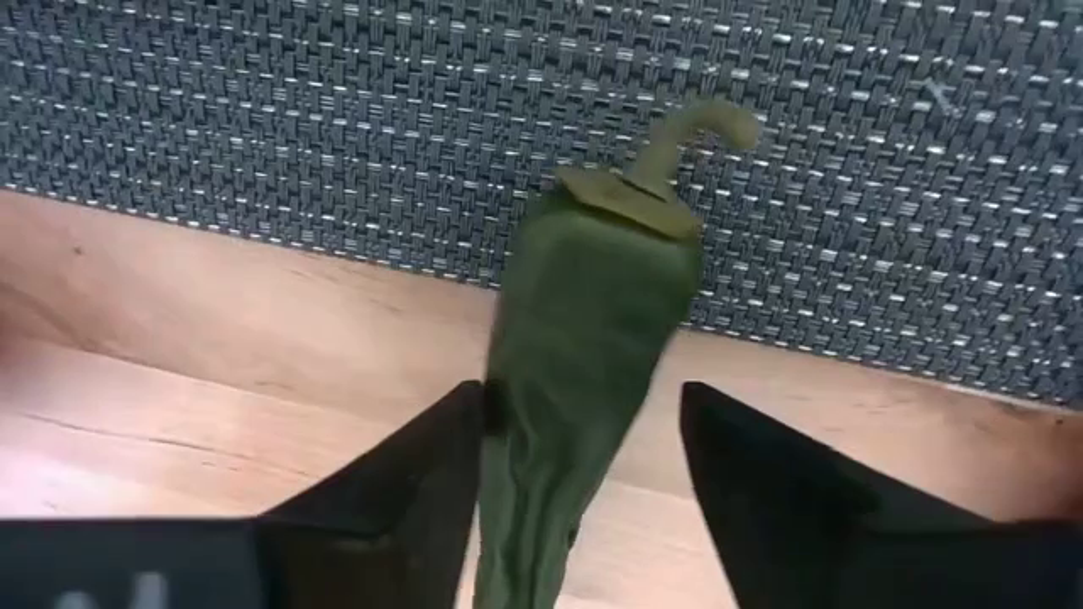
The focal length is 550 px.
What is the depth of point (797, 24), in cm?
9.7
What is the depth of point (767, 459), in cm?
7.5
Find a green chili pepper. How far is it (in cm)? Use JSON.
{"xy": [603, 269], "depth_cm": 11.0}
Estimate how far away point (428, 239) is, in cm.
12.4
